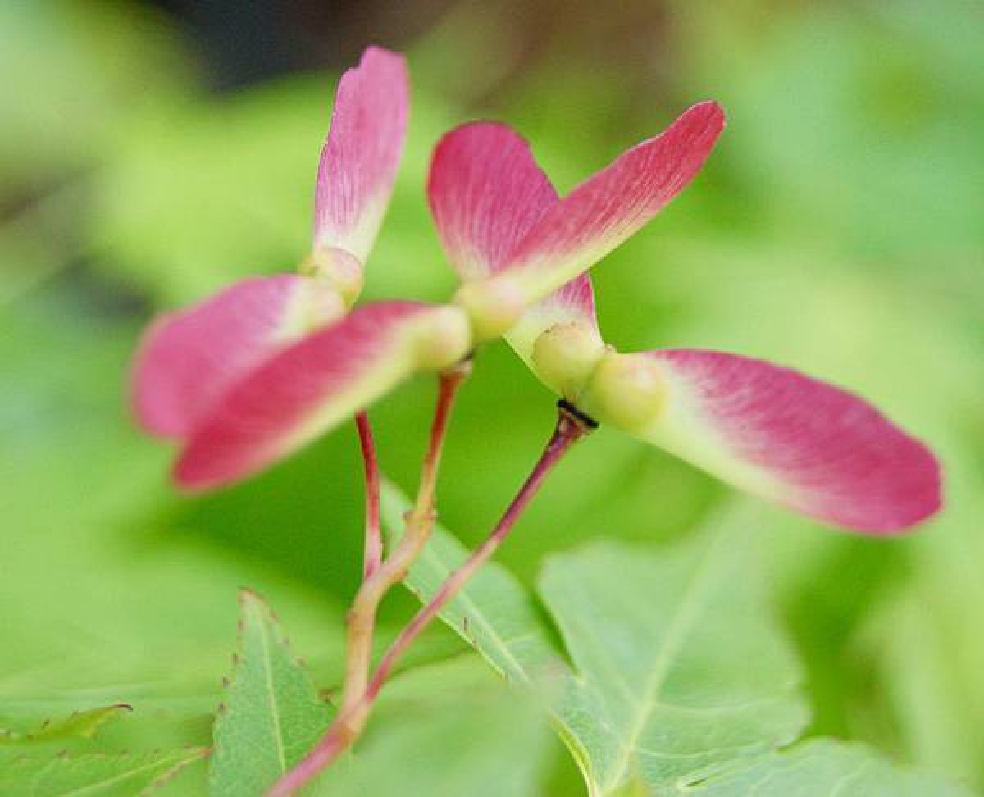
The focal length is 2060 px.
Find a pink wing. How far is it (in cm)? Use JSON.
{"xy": [792, 441], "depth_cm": 8.4}
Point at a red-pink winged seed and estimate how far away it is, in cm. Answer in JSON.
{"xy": [302, 394], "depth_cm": 7.5}
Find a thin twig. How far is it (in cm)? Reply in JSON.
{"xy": [435, 605], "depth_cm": 8.6}
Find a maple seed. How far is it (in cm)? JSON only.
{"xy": [625, 391], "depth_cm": 8.6}
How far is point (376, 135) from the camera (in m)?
0.09
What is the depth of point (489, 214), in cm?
8.6
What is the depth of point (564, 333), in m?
0.09
